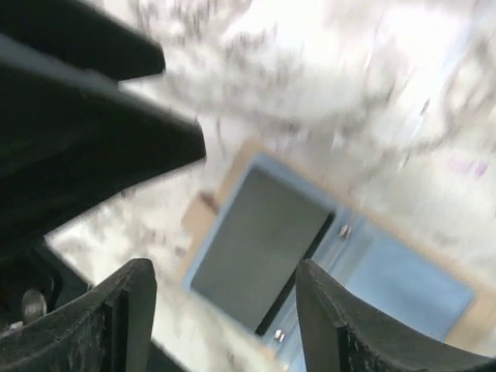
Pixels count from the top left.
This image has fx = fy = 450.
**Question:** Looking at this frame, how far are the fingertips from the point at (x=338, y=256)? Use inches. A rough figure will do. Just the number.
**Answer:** 4

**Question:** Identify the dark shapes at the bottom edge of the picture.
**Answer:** They appear to be the black, ridged fingertips of the gripper.

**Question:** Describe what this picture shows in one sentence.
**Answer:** A blurry view from above shows an open box-like object with a dark grey panel and a light blue section on a white, marble-patterned surface, with black gripper parts at the left and bottom edges.

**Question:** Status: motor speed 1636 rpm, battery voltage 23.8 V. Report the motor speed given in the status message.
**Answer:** The motor speed is 1636 rpm.

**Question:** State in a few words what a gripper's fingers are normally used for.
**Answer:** Grasping and holding objects.

